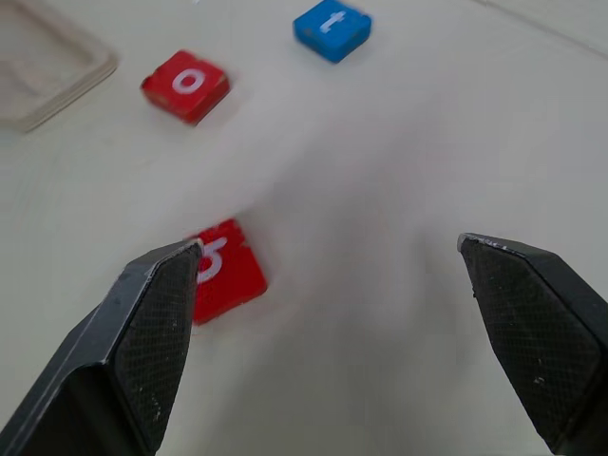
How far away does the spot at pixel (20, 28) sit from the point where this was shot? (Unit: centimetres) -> Maybe 20.1cm.
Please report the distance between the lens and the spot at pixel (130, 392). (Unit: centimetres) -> Roughly 6.0cm from the viewpoint.
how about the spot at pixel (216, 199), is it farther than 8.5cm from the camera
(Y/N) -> Y.
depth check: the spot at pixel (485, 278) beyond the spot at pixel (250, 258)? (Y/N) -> N.
